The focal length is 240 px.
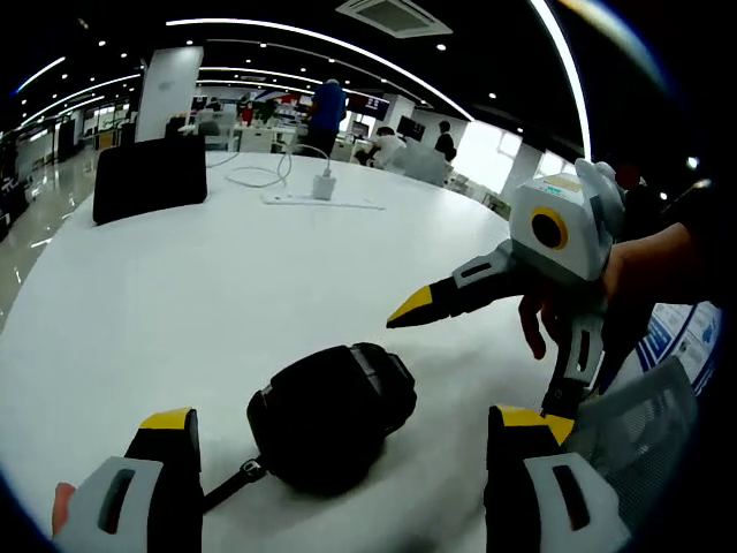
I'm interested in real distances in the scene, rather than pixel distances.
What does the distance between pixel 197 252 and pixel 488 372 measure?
366mm

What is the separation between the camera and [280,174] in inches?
22.94

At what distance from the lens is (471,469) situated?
5.55 inches

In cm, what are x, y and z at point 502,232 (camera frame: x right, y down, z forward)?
(69.5, -28.2, 96.6)

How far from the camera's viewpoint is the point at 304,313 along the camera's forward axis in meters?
0.23

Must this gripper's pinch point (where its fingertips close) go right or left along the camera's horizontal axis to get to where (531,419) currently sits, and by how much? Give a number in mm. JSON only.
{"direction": "right", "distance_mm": 69}

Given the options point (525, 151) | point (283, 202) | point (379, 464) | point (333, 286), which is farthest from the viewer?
point (525, 151)

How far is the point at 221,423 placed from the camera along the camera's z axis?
0.13 metres

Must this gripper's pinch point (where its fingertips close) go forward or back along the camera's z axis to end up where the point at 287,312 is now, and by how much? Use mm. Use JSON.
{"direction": "forward", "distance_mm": 108}

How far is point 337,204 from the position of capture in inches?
19.57

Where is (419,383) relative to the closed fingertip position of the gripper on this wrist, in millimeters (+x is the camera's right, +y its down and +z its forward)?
(55, 21, 86)

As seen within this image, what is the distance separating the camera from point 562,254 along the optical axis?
4.01 inches

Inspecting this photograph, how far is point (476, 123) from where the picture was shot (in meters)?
4.48

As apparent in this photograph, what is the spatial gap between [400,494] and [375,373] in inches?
4.14

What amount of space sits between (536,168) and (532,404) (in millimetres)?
5643

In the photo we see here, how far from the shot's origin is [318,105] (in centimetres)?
229.0

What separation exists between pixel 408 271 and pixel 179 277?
30.0cm

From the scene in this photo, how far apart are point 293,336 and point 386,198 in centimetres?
58.2

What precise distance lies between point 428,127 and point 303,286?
7320mm

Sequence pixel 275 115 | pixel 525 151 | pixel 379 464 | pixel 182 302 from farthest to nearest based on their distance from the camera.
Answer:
pixel 525 151, pixel 275 115, pixel 182 302, pixel 379 464

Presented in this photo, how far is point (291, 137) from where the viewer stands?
2.73 metres

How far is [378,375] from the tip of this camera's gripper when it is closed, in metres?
0.03

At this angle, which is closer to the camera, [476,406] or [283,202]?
[476,406]

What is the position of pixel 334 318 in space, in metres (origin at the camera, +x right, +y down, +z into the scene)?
(-0.018, 0.025, 0.236)

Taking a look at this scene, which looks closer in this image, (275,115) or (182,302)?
(182,302)

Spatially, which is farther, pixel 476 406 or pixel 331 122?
pixel 331 122

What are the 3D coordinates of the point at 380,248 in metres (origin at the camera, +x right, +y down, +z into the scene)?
(0.044, -0.072, 0.390)
